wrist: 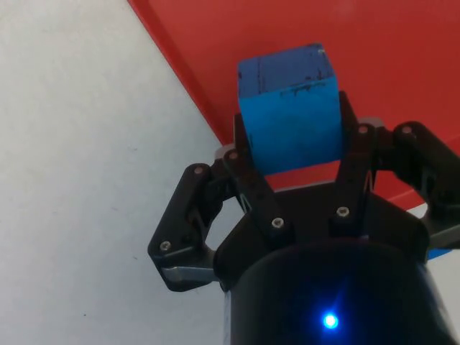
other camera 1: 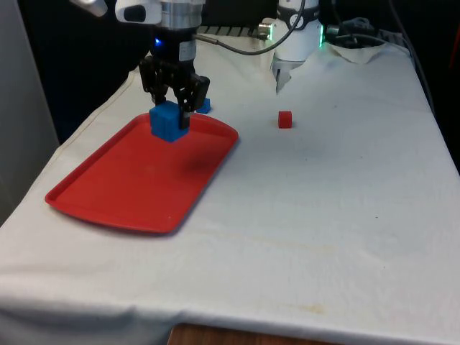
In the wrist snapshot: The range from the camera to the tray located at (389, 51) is thirty-six centimetres.
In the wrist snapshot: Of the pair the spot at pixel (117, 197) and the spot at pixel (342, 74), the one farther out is the spot at pixel (117, 197).
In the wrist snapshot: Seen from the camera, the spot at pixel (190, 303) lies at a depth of fifty-two centimetres.
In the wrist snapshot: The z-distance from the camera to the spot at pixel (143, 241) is forty-six centimetres.
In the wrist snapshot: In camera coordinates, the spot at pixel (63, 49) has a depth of thirty-five centimetres.
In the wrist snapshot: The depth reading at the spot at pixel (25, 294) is fifty centimetres.
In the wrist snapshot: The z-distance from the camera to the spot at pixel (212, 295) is fifty-two centimetres.
